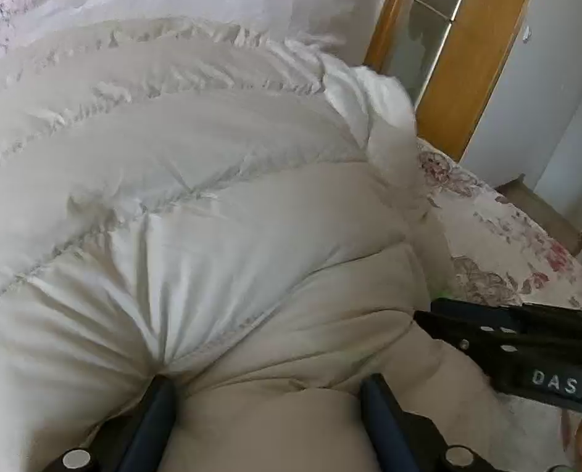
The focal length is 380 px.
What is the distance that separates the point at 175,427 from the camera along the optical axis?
91 millimetres

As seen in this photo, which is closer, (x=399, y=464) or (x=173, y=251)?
(x=399, y=464)

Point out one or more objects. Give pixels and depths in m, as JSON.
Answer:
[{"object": "cream quilted puffer jacket", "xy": [172, 231], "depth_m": 0.110}]

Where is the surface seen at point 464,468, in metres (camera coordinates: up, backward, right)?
(-0.047, -0.062, 0.037)

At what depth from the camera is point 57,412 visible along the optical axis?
0.075 meters

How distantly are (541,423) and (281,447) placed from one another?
0.189 m

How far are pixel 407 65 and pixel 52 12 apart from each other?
144.0 centimetres

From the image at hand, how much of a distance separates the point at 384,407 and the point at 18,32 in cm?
35.4

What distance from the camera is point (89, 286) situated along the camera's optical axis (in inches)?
3.63

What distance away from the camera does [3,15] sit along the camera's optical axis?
0.678 ft

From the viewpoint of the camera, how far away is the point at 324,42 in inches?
17.78

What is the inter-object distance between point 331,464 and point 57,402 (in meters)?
0.072

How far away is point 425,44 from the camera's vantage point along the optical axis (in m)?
1.379

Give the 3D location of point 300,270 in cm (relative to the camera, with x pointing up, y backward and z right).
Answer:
(-1.1, -12.1, 0.3)

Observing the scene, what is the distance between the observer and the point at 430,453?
7.0 cm

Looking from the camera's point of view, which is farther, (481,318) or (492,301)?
(492,301)

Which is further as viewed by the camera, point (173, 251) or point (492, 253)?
point (492, 253)

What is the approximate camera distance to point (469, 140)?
1482 mm
